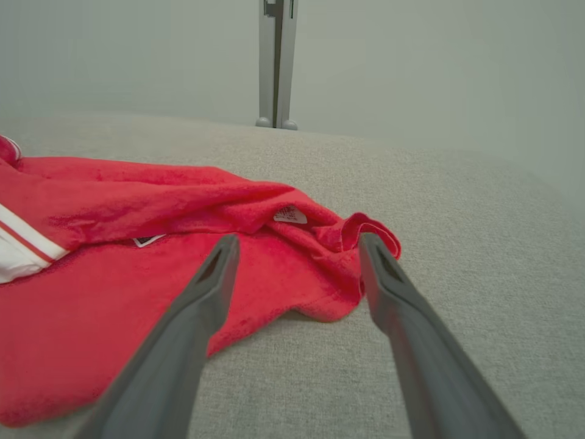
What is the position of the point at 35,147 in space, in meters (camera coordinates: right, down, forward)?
(-0.287, -0.081, 0.325)

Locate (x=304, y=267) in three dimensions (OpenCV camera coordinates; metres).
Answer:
(0.008, 0.034, 0.210)

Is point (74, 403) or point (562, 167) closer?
point (74, 403)

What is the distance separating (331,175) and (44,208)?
0.252 metres

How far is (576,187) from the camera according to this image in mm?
806

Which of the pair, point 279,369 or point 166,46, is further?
point 166,46

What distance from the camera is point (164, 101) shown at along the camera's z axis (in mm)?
784

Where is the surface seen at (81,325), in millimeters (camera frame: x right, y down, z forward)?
(-116, 58, 161)

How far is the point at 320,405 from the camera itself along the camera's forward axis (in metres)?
0.158

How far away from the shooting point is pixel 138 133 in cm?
37.2

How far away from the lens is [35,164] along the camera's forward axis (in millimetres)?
272

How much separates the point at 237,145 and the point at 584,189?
0.963m

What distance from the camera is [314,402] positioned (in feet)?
0.523

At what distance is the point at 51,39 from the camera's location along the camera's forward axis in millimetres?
709

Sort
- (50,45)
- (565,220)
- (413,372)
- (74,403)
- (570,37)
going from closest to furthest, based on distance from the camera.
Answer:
(413,372), (74,403), (565,220), (570,37), (50,45)

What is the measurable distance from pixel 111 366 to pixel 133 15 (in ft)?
2.607

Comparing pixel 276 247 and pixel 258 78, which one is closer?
pixel 276 247

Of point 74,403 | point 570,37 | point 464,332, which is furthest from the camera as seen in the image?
point 570,37

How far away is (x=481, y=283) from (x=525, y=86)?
68.4 cm

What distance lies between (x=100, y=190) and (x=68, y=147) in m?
0.165

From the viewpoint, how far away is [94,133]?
0.362 meters

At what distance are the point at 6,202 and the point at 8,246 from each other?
36 millimetres

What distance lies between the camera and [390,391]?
166mm
